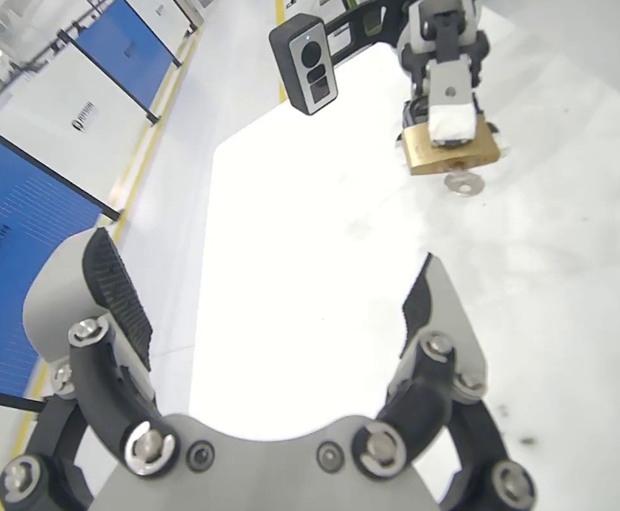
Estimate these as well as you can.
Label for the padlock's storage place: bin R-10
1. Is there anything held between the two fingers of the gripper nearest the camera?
No, it's empty.
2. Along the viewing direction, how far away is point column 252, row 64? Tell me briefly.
About 259.6 centimeters.
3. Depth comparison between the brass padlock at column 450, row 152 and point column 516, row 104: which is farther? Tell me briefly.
The more distant is point column 516, row 104.
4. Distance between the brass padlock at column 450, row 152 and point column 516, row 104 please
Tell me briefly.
About 30.8 centimeters.
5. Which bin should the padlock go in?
Bin R-10
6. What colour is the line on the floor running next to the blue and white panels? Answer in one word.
Yellow
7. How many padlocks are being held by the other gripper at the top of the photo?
There is one padlock.
